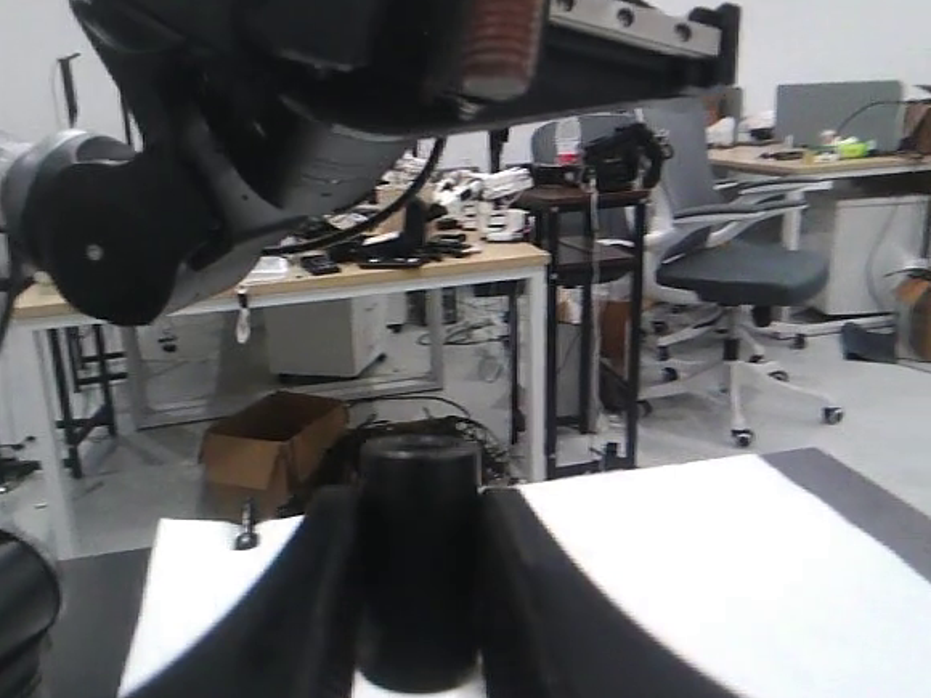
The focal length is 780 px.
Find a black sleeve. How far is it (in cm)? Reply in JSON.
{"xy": [418, 600], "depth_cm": 10.8}
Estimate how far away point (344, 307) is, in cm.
307.2
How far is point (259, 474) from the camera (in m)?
2.037
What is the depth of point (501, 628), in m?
0.097
